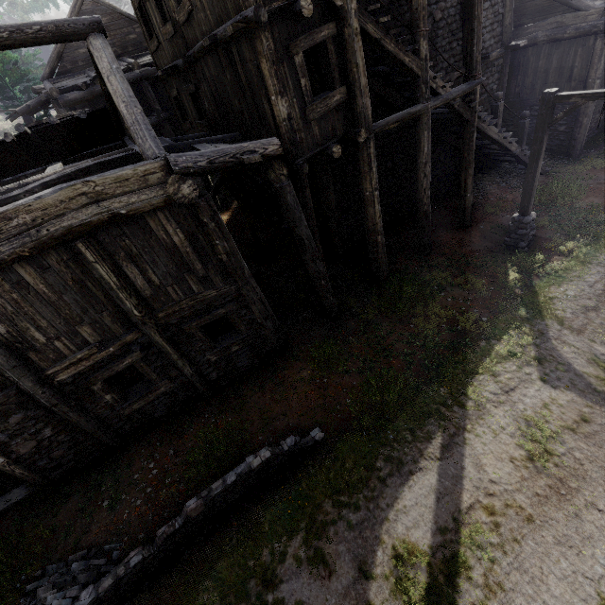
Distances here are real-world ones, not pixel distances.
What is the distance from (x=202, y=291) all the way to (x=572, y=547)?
816 cm

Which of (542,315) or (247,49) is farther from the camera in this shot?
(542,315)

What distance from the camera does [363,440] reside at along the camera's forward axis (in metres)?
6.62

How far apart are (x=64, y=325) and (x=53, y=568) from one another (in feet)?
15.6

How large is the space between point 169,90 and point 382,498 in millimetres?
15972

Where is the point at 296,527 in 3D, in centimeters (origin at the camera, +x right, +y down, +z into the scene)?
(-11, 416, 560)

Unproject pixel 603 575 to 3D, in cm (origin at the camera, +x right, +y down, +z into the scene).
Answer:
(435, 394, 438)

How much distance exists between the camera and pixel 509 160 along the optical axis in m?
14.0

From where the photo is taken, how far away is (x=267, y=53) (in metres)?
6.32

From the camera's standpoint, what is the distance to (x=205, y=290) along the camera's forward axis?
7.34m

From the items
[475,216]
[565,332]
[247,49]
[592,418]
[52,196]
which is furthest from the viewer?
[475,216]

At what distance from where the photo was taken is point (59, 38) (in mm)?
7426

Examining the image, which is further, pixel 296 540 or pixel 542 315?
pixel 542 315

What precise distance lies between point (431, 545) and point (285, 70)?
968 centimetres

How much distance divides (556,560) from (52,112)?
8324cm

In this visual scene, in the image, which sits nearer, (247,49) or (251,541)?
(251,541)

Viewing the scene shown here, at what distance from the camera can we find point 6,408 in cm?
621

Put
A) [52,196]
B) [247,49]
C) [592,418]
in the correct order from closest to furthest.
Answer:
[52,196] → [592,418] → [247,49]

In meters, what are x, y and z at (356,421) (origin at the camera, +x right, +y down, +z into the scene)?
(1.29, 2.82, 7.19)

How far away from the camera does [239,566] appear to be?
212 inches

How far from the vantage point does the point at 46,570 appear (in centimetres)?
593

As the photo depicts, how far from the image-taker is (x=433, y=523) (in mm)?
5266

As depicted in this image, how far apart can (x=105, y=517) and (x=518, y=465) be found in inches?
337
